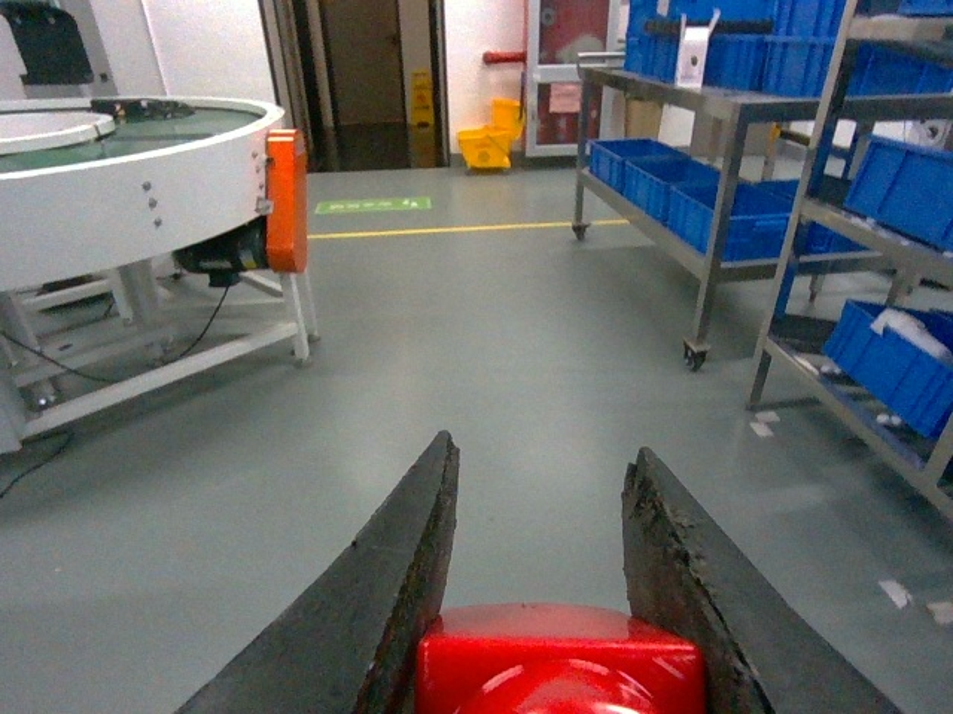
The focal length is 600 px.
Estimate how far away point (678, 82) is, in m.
2.186
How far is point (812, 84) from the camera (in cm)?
178.4
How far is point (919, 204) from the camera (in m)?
1.271
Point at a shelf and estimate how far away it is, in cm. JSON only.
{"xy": [724, 191], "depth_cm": 178.8}
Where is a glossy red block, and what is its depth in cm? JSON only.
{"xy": [559, 665], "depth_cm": 6.4}
